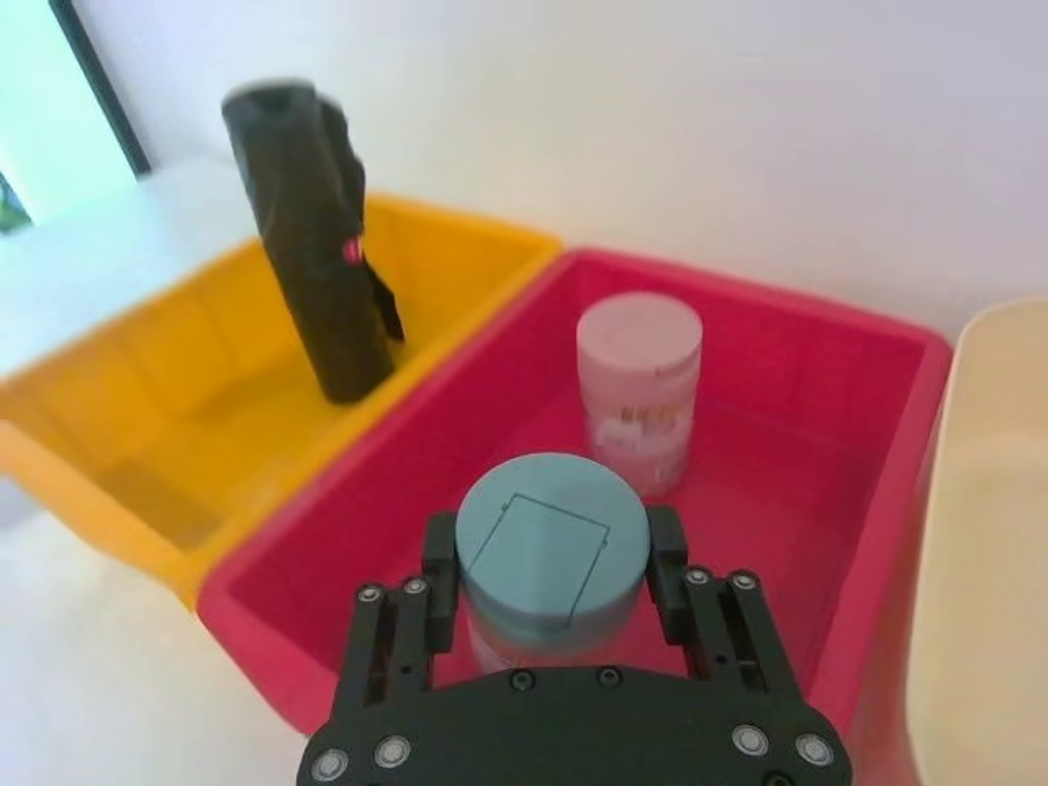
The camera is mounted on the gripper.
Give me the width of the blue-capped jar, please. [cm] Approx. 4.7 centimetres.
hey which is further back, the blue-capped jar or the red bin The red bin.
